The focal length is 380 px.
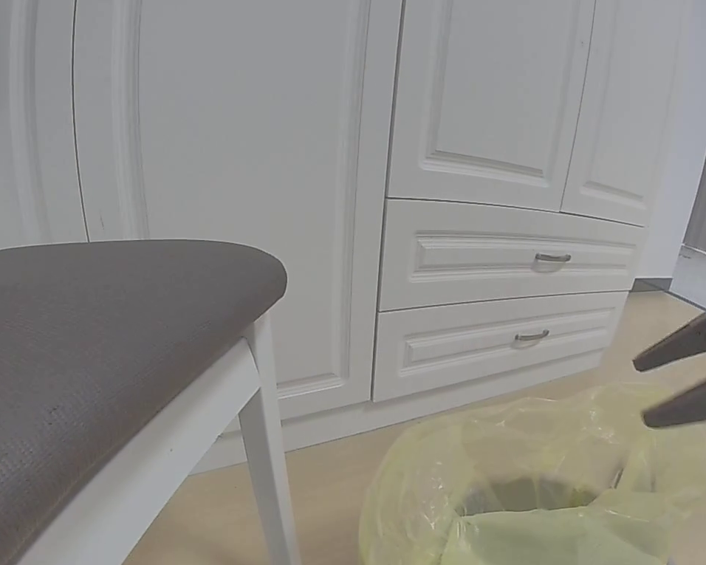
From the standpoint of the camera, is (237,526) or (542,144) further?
(542,144)

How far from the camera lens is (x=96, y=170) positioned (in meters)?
0.42

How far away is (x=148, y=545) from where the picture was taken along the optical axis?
1.486 ft

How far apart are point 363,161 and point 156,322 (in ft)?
1.48

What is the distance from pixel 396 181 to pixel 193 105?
11.44 inches

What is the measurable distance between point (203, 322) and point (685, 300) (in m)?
2.78

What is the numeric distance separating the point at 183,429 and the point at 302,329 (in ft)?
1.34

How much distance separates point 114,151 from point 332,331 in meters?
0.39

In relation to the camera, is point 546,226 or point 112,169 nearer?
point 112,169

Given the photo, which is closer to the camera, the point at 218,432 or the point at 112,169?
the point at 218,432

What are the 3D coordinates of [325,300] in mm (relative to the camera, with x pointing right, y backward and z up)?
(-43, -594, -26)

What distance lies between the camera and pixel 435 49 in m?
0.54

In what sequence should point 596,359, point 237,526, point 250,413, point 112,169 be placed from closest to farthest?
point 250,413
point 112,169
point 237,526
point 596,359

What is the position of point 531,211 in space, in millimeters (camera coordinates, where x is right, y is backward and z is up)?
(331, -696, 147)

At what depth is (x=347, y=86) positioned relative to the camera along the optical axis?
509 millimetres

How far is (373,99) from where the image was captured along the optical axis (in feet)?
1.73

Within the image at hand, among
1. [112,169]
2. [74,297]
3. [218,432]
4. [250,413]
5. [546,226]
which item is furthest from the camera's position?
[546,226]

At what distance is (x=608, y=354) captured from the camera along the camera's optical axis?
110.9 cm

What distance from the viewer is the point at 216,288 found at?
0.19 meters

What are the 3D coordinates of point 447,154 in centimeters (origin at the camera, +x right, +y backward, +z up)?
(14.3, -59.7, 20.4)

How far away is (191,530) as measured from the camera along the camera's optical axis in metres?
0.48

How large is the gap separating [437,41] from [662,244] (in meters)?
2.14

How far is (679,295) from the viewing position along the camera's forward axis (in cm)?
199.4
